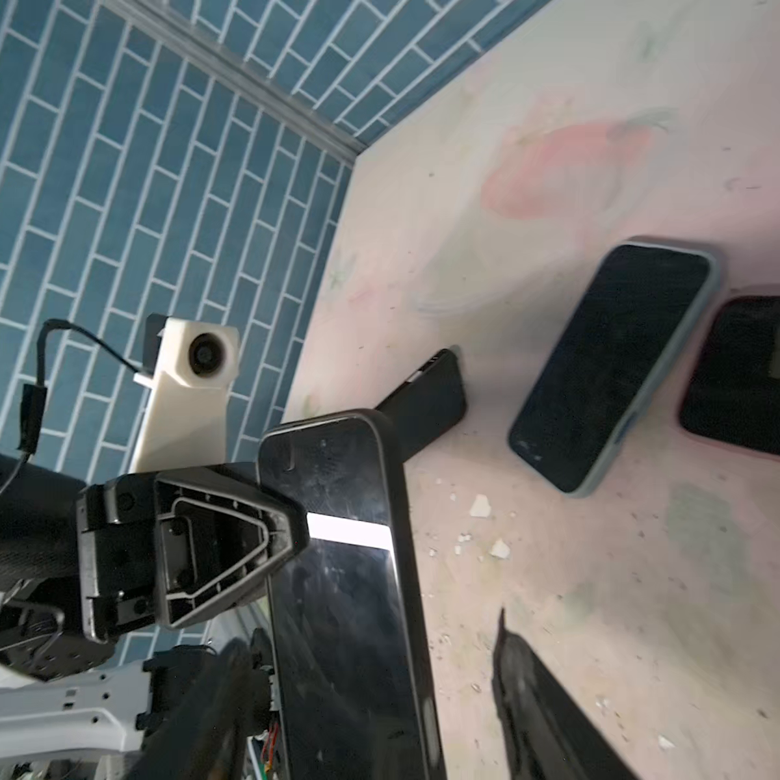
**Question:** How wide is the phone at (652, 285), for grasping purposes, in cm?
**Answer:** 7

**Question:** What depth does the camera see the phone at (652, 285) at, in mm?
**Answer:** 260

